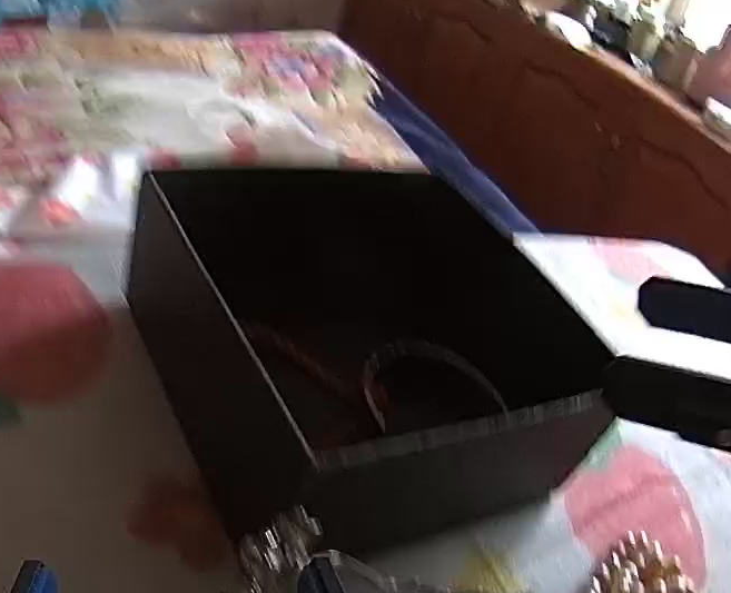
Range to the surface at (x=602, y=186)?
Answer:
1.52 meters
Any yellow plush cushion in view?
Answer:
No
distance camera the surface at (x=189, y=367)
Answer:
0.19 meters
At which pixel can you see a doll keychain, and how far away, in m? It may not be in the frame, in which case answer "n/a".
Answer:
n/a
